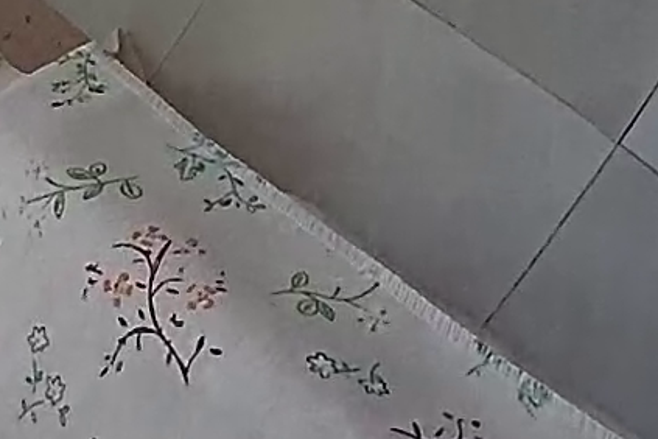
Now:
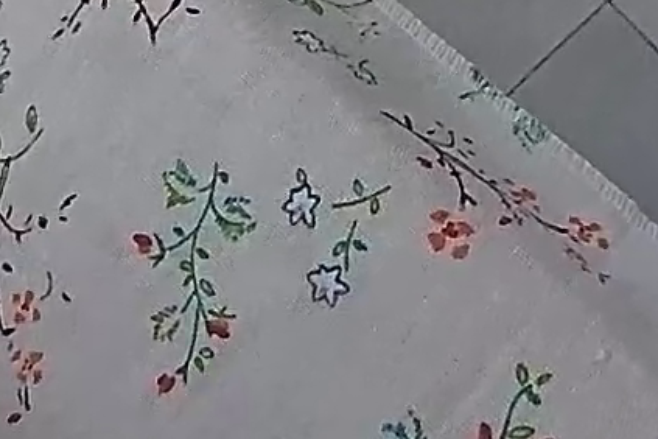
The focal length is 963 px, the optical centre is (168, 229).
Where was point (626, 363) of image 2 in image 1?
out of view
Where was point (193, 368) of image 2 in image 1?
out of view
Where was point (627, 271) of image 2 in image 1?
out of view
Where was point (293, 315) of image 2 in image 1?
out of view
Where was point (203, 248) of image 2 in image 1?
out of view
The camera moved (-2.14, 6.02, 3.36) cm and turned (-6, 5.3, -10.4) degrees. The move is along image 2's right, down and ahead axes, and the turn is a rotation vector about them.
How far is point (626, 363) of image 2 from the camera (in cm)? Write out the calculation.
In image 1: out of view, so can't triangulate
Depth ≈ 16.8 cm
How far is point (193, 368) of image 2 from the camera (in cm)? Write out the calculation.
In image 1: out of view, so can't triangulate
Depth ≈ 21.7 cm
